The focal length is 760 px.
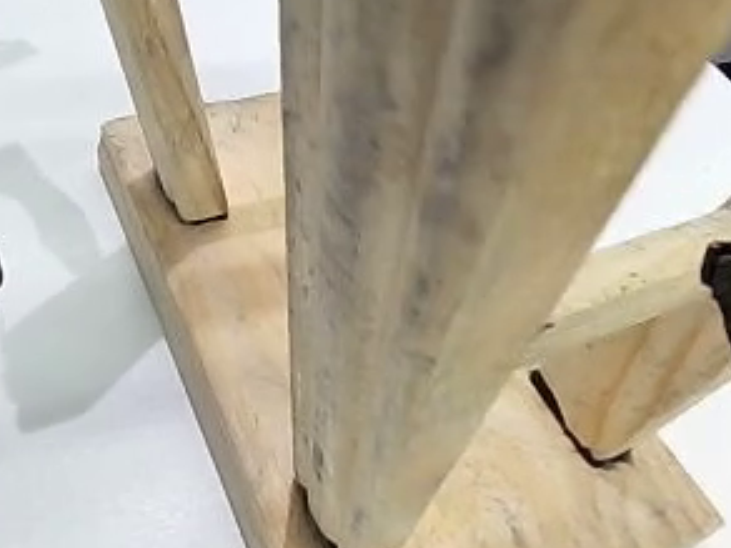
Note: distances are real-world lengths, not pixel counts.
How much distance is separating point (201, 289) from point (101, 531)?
0.268ft

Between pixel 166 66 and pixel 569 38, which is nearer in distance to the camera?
pixel 569 38

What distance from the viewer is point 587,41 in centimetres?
5.4

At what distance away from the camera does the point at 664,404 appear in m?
0.22

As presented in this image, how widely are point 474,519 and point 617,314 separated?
0.11 metres

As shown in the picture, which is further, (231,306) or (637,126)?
(231,306)

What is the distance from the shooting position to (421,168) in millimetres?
77

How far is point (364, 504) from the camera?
161mm

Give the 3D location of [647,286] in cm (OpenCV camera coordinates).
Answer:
(5.4, 0.2, 14.7)

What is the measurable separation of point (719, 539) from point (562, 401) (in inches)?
3.04

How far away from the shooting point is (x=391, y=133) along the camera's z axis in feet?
0.26

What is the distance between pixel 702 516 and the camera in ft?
0.82

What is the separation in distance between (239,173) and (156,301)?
0.06 metres

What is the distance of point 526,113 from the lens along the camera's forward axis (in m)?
0.06

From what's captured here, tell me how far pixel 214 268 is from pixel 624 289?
0.16 meters

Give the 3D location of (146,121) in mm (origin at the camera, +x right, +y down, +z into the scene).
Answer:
(-69, -48, 234)

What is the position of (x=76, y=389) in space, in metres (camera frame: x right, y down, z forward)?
(-0.099, 0.039, 0.263)

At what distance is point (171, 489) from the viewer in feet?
0.81

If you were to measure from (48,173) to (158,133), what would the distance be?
0.10 m

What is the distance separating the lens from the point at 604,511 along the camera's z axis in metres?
0.24

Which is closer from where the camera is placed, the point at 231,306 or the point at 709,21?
the point at 709,21
